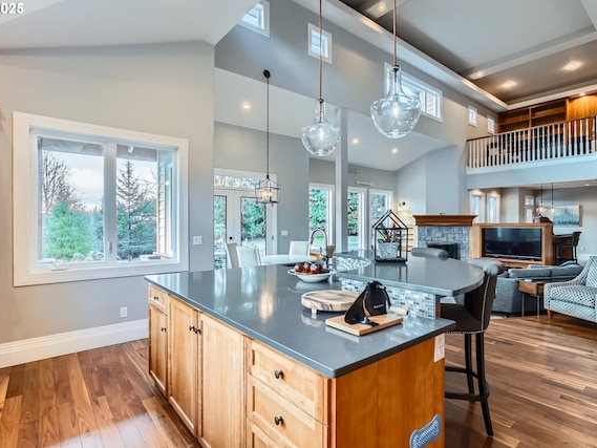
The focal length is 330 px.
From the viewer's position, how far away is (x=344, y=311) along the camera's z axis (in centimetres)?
155

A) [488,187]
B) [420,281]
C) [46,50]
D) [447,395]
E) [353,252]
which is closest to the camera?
[420,281]

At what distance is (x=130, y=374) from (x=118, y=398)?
1.33ft

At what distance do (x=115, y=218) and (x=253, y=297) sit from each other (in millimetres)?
2582

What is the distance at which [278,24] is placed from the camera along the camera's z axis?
205 inches

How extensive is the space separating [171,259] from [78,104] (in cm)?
187

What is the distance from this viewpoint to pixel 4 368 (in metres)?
2.96

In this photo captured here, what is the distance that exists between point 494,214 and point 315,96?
323 inches

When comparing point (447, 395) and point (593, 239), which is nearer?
point (447, 395)

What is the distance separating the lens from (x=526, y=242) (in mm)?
8185

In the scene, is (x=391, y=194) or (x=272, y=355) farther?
(x=391, y=194)

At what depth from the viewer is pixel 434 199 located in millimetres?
9389

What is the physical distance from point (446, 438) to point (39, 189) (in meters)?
4.10

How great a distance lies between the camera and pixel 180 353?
6.69 ft

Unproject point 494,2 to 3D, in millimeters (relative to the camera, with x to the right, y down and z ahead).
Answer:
(3608, -4067, 5848)

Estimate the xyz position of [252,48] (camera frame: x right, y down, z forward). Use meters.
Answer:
(-0.69, -2.64, 4.95)

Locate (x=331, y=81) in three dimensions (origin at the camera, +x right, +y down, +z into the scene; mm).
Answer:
(600, -2602, 5929)

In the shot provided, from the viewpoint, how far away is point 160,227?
13.7 ft

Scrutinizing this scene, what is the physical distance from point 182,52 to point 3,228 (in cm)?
255

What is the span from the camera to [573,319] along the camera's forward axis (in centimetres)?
435

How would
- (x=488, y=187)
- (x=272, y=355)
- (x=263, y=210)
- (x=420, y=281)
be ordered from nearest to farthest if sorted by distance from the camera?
1. (x=272, y=355)
2. (x=420, y=281)
3. (x=263, y=210)
4. (x=488, y=187)

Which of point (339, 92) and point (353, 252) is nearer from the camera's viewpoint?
point (353, 252)

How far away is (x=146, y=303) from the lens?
380cm
